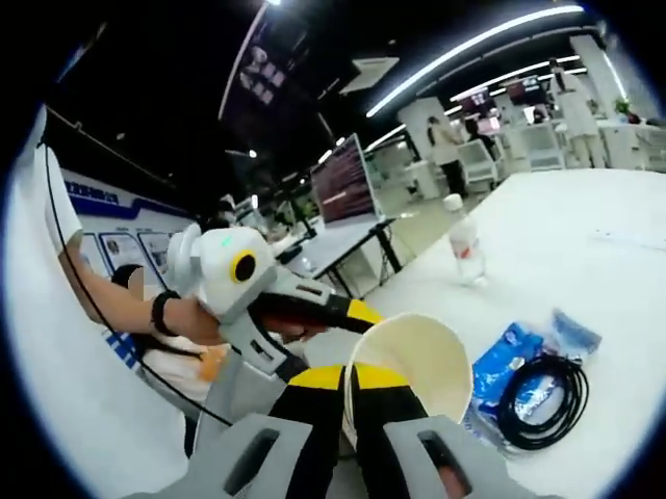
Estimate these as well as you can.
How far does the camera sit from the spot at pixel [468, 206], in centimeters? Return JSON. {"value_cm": 265}
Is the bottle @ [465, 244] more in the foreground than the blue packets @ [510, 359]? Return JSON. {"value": false}
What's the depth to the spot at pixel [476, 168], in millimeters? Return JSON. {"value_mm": 2151}
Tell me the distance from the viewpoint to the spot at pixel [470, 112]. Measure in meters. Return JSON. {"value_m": 2.39}
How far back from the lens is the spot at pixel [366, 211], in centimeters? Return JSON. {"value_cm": 59}
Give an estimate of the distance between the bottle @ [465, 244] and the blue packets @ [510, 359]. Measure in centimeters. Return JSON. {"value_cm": 21}
